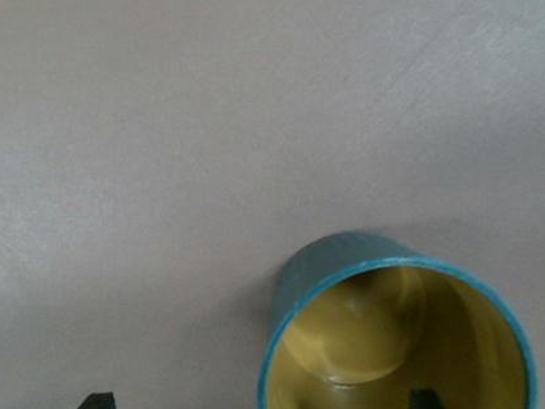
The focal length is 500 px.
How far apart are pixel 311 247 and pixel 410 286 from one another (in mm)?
51

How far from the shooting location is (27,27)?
0.759ft

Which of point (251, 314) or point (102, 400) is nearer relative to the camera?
point (102, 400)

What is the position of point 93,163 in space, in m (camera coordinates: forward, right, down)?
(0.234, -0.083, -0.019)

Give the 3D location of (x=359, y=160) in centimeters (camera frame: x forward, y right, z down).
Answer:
(23.2, 4.1, -2.1)

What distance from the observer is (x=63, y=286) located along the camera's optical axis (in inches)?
9.34

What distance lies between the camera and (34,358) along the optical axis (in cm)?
24.0

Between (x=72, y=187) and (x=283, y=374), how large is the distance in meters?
0.13

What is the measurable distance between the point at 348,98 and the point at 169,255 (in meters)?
0.11

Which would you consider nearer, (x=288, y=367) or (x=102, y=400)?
(x=102, y=400)

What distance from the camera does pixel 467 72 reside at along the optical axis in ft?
0.75

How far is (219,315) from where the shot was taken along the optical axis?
236mm

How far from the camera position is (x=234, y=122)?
0.761 feet

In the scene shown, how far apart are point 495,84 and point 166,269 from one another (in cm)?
17.7

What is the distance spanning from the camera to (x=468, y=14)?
0.746ft

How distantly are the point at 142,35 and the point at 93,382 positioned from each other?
0.17 m

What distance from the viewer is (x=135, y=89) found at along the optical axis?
9.12 inches

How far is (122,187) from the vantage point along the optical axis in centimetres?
23.4

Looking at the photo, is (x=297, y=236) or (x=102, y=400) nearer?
(x=102, y=400)

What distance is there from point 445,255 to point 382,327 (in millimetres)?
46

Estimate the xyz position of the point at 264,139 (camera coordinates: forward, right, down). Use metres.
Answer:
(0.232, -0.004, -0.030)
